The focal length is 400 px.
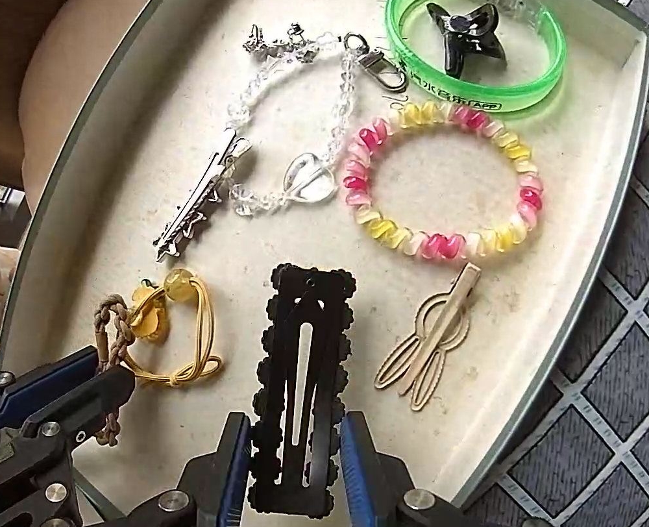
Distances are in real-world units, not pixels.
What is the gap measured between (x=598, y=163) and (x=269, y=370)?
0.480ft

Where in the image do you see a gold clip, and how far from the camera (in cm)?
(428, 344), 13.8 cm

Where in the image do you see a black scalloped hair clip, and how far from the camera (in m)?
(304,363), 0.117 m

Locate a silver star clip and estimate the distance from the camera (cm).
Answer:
(200, 201), 16.0 cm

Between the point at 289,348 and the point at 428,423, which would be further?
the point at 428,423

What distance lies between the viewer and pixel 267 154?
0.160m

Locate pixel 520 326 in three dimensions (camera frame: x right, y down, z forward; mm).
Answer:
(72, 20, 132)

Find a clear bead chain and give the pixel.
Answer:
[291,78]

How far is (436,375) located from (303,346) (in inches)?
2.07

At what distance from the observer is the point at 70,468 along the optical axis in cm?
9.5

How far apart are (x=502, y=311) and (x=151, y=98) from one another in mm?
187

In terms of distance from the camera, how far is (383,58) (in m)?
0.152

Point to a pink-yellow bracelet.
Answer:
[440,188]

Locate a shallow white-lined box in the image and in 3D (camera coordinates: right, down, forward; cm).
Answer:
(90, 156), at (-11.1, -5.7, 16.6)

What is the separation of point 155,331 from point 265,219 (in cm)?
6.7

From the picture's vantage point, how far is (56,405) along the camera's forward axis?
113mm

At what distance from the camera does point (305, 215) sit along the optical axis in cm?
15.3

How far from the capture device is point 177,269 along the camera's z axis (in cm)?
15.8

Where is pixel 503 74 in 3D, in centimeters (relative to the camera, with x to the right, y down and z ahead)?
(7.4, -8.0, 14.1)

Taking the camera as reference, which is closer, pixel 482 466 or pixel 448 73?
pixel 482 466

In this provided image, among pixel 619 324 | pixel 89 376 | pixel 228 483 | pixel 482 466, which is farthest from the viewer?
pixel 89 376

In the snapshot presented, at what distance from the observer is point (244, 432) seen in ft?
0.329

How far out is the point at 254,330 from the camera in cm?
15.3
